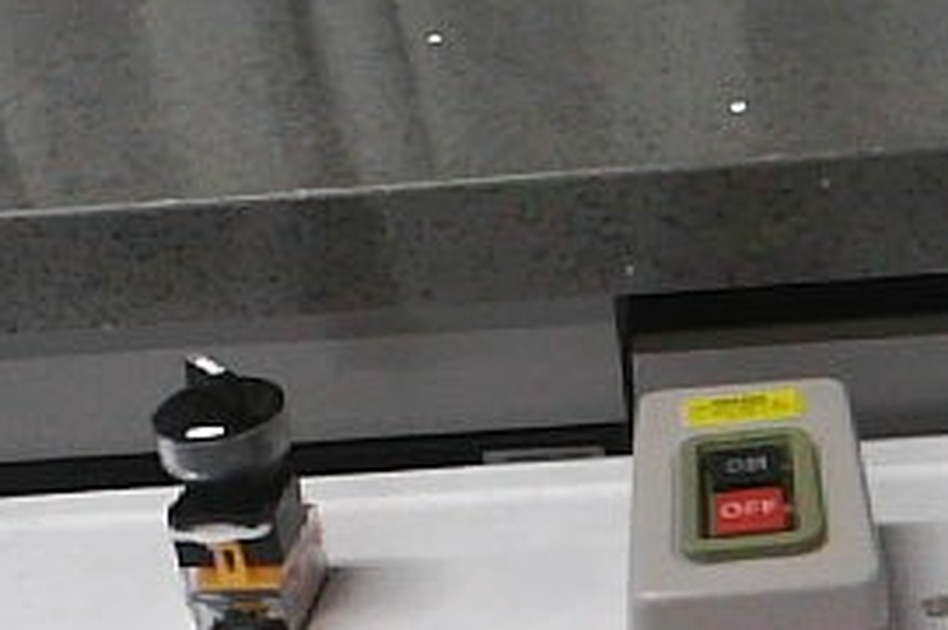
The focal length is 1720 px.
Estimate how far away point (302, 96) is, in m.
0.593
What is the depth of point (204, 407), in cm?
44.9
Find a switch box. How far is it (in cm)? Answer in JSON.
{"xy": [757, 565], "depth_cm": 38.1}
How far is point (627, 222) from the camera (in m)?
0.492
